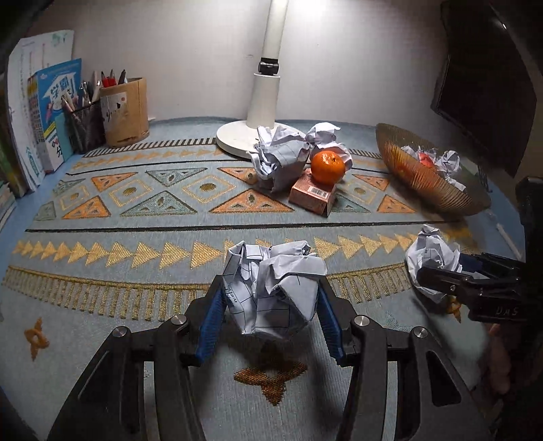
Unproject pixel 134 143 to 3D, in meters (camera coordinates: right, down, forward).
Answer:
(-0.247, -0.152, 0.303)

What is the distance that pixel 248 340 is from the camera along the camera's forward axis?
0.120 meters

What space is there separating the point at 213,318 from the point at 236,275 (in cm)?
2.8

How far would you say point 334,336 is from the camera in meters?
0.074

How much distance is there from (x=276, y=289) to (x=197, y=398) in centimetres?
8.6

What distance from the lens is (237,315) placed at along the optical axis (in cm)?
10.0

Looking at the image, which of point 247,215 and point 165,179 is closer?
point 247,215

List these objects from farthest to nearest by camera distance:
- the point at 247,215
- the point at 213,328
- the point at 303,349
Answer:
1. the point at 247,215
2. the point at 303,349
3. the point at 213,328

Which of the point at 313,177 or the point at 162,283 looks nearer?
the point at 162,283

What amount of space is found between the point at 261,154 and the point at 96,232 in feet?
0.636

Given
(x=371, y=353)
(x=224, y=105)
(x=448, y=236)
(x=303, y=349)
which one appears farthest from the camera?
(x=224, y=105)

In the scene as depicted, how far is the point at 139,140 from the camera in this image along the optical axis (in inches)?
12.14

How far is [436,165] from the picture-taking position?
0.895 feet

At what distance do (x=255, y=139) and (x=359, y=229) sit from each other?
0.674ft

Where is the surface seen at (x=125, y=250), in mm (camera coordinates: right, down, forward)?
(-127, 21, 152)

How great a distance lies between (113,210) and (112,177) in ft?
0.258

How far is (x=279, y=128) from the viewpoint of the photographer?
0.236 meters

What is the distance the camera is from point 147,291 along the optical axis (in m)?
0.132

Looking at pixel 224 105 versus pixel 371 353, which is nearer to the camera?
pixel 371 353

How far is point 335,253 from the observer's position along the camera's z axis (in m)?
0.183

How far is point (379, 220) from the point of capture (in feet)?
0.750

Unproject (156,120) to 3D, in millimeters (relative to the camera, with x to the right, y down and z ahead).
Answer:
(-238, -226, 355)

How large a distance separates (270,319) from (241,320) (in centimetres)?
1.6
